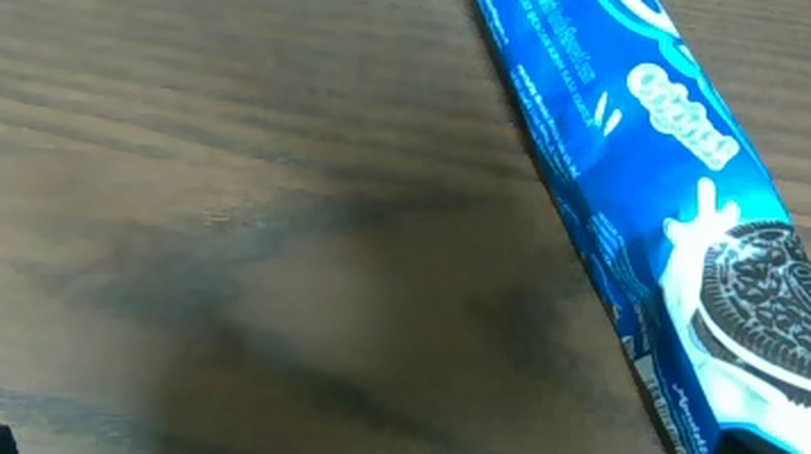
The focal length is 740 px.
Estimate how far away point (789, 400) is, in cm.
15.1
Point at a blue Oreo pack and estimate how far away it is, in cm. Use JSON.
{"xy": [746, 364], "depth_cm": 15.5}
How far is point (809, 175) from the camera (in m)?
0.215
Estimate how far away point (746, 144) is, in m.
0.172
